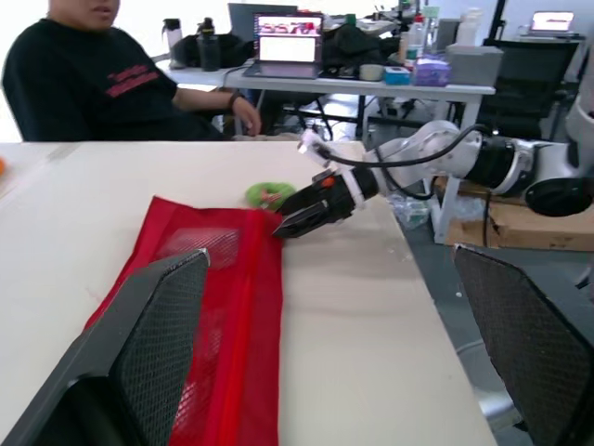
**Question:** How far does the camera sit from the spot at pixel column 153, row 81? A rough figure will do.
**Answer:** ~103 centimeters

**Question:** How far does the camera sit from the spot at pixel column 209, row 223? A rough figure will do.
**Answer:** ~45 centimeters

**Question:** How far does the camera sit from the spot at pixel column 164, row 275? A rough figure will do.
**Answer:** ~8 centimeters

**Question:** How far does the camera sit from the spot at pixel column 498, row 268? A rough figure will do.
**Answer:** ~8 centimeters

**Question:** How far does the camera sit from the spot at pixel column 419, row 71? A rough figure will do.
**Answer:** ~127 centimeters

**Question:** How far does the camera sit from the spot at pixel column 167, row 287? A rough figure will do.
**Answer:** ~8 centimeters

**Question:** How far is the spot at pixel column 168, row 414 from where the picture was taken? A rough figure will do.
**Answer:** ~7 centimeters

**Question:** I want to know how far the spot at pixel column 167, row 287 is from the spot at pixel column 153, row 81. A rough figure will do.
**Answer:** ~111 centimeters

